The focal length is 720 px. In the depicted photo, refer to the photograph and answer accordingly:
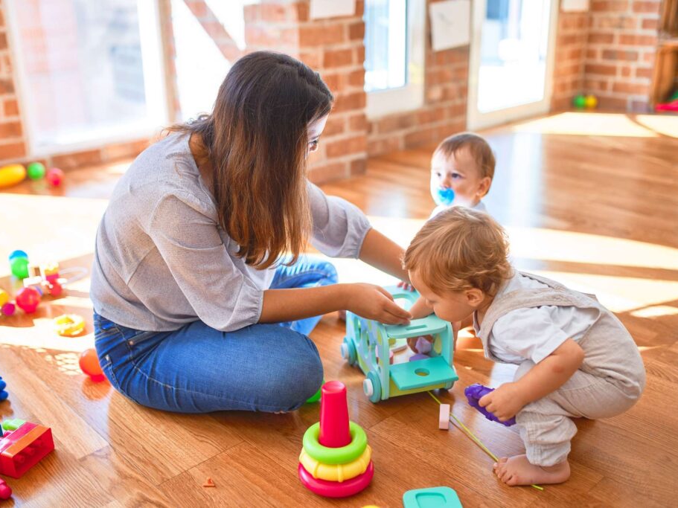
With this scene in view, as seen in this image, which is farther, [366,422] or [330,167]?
[330,167]

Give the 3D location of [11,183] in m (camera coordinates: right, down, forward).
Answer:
(-1.31, -0.28, 2.87)

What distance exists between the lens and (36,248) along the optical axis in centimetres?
226

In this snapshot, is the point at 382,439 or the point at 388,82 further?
the point at 388,82

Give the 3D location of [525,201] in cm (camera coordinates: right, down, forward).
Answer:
(69, -19, 268)

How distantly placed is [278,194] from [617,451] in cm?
76

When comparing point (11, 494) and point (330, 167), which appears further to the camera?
point (330, 167)

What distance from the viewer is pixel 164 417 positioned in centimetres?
140

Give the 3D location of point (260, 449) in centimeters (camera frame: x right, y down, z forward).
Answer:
(-14, 36, 131)

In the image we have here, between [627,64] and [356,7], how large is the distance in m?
2.20

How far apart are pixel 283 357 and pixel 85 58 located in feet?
7.99

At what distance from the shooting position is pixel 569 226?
2.44 meters

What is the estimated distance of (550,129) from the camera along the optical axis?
12.6 ft

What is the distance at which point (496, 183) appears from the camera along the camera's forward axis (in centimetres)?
289

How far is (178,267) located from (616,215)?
1.80m

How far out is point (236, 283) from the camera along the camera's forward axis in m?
1.30

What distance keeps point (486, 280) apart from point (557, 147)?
2455 mm

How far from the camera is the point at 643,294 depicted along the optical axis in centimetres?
191

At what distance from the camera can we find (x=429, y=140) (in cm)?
363

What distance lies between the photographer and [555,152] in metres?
3.37

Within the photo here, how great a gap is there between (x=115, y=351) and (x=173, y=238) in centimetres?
31
